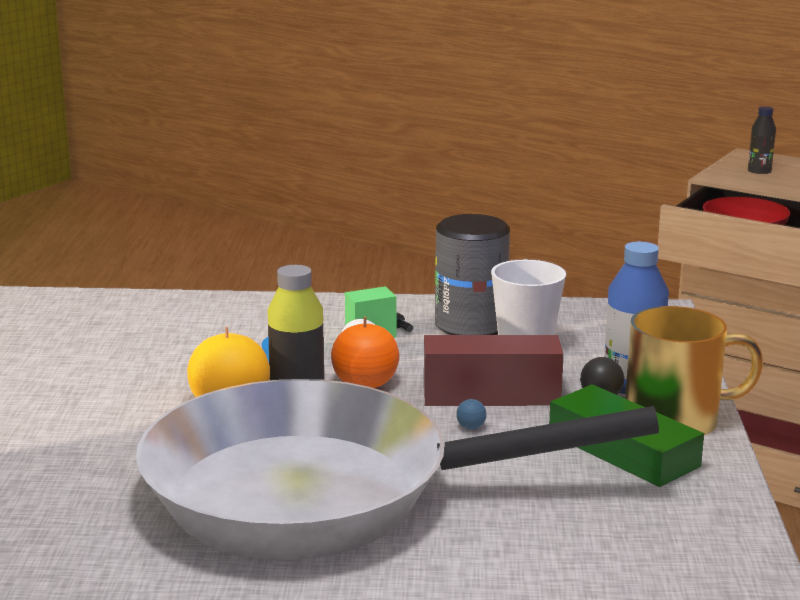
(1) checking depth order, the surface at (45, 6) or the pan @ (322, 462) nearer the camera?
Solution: The pan @ (322, 462)
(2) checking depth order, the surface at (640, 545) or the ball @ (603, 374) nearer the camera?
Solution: The surface at (640, 545)
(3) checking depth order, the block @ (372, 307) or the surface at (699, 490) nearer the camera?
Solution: The surface at (699, 490)
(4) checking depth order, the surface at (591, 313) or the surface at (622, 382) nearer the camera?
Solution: The surface at (622, 382)
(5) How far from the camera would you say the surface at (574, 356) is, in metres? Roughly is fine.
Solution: ~1.4 m
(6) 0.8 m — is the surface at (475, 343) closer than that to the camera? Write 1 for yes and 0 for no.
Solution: 0
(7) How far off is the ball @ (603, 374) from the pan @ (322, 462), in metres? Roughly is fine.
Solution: ~0.3 m
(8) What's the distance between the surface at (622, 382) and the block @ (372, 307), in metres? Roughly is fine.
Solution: ~0.3 m
